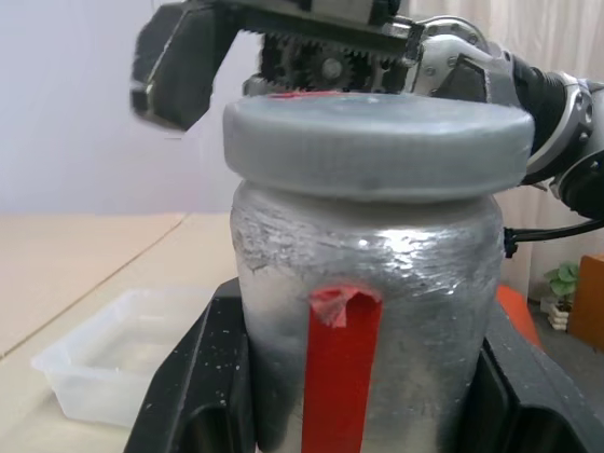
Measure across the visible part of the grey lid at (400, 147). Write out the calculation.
Physical size ≈ 4.4 cm
Edges: (224, 147), (530, 147)
Apparent size = 530 - 224 = 306 px
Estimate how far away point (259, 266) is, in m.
0.063
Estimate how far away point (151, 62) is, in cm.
9.0
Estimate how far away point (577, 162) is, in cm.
25.2
